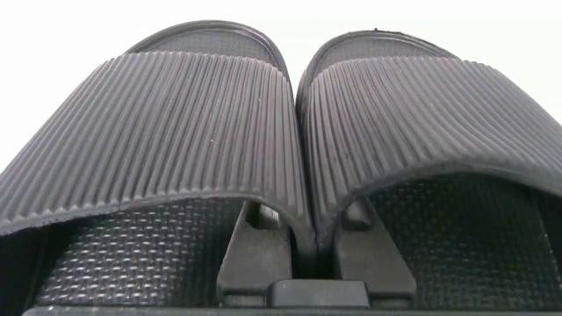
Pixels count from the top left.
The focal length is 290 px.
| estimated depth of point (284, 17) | 22.4 cm |
